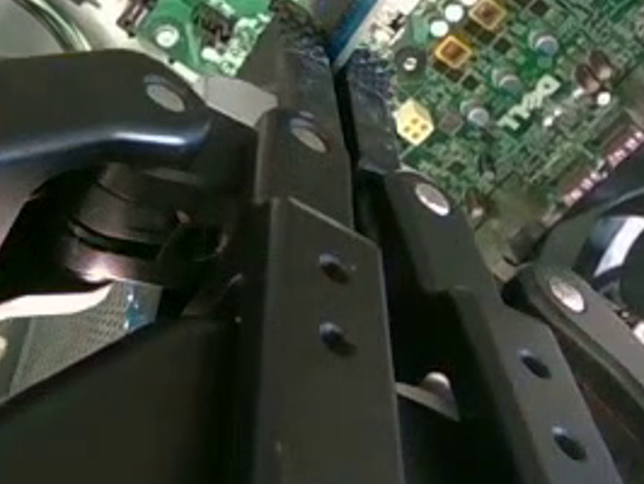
The spot at pixel column 582, row 470 is how far from the camera, in centimeters? Return JSON.
Answer:
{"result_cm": 8.3}
Which object has the greater depth, the spot at pixel column 337, row 364 or the spot at pixel column 20, row 255? Return JSON.
Answer:
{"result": "spot at pixel column 20, row 255"}
If you stretched a string from the spot at pixel column 20, row 255 straight to the spot at pixel column 582, row 470, how long would it be, in centimeters? Return JSON.
Answer:
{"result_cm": 6.2}
I need to know which of the spot at pixel column 233, row 192 and the spot at pixel column 463, row 385 is farther from the camera. Return JSON.
Answer:
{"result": "spot at pixel column 233, row 192"}
